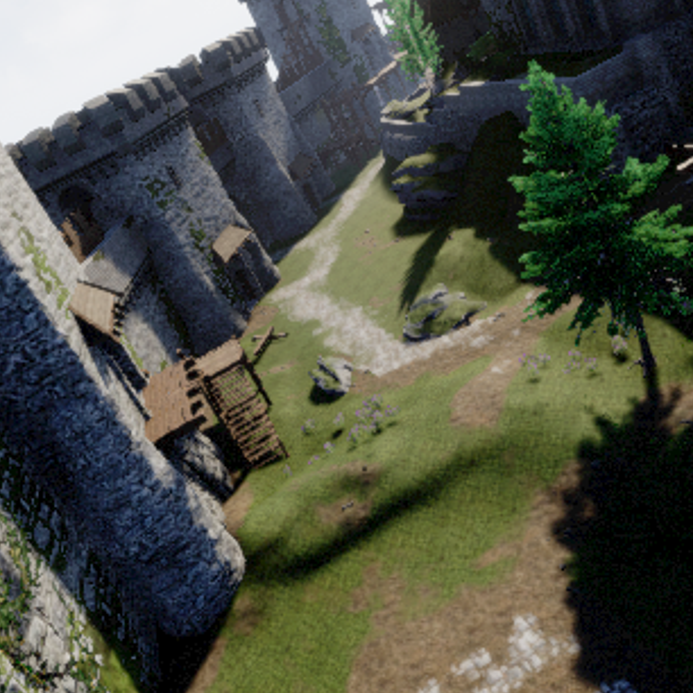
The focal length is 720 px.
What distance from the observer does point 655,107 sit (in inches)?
1410

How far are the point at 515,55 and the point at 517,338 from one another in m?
24.2

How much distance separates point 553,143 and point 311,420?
1718cm

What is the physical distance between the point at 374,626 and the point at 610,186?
15.0 m

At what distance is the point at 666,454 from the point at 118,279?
1141 inches

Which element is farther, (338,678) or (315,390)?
(315,390)

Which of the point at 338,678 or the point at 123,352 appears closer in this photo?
the point at 338,678

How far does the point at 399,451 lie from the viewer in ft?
90.4

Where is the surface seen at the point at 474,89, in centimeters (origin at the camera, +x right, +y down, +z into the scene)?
(799, -1624, 4534)

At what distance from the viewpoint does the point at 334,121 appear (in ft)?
255

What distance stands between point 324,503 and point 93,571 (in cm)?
829

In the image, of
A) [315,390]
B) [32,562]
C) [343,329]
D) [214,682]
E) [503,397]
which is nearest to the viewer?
[32,562]

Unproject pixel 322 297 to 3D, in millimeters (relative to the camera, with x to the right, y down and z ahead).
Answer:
(-1647, -3359, 48415)

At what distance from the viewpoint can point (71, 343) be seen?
2205cm

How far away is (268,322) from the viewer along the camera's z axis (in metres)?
48.7

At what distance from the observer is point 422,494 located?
25790 mm

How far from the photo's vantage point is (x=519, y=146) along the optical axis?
41743mm

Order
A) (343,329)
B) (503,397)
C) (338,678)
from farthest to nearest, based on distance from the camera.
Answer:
(343,329)
(503,397)
(338,678)

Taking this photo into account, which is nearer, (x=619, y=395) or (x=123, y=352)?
(x=619, y=395)

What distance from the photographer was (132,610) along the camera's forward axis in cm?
2415

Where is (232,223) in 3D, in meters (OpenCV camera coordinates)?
(-8.58, -9.30, 53.42)

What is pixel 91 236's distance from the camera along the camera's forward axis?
39984 millimetres

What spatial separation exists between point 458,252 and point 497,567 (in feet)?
79.8
